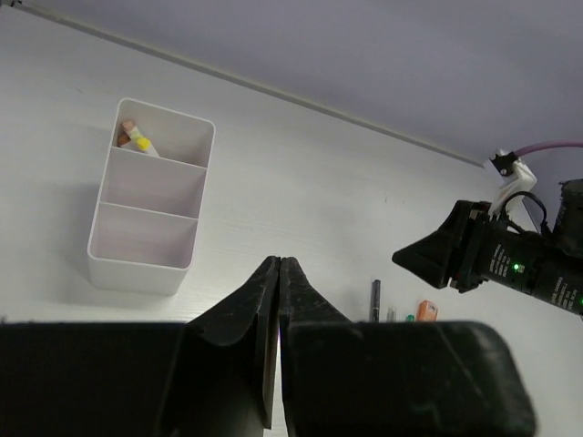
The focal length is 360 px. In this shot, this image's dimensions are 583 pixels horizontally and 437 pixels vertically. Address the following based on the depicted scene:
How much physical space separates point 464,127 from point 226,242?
67.6 cm

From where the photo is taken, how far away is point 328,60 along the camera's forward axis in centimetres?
68.4

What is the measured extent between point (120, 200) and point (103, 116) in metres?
0.163

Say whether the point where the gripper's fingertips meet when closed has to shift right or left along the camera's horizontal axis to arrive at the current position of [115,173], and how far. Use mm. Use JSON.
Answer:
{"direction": "left", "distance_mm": 177}

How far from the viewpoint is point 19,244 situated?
1.172ft

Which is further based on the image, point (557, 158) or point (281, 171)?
point (557, 158)

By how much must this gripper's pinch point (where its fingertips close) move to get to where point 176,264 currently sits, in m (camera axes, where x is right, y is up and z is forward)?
(-0.127, -0.030, 0.252)

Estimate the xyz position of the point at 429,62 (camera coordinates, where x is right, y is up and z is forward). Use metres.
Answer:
(0.268, 0.319, 0.699)

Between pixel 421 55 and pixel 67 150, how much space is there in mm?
629

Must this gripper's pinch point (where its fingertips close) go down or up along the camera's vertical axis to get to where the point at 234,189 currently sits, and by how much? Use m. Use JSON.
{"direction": "up", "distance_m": 0.065}

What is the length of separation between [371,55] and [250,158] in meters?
0.332

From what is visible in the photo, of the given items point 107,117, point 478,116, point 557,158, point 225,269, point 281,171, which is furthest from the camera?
point 557,158

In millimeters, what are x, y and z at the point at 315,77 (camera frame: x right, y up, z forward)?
(43, 293, 714)

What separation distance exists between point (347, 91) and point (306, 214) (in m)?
0.341

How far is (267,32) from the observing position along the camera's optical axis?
2.072 feet

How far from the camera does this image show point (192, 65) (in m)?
0.650

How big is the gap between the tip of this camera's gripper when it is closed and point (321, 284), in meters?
0.348

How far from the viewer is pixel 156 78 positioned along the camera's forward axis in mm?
560

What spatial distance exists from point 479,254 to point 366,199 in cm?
27.5

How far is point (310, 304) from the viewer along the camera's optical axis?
91 mm

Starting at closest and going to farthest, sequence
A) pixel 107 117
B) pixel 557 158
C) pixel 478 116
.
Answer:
1. pixel 107 117
2. pixel 478 116
3. pixel 557 158

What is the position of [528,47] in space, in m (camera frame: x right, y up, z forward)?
(0.456, 0.342, 0.684)

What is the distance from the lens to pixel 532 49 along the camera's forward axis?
0.687 m

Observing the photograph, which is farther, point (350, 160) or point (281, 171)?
point (350, 160)

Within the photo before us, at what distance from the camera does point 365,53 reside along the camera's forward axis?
0.676 metres

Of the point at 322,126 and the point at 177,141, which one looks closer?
the point at 177,141

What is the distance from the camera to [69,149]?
434 millimetres
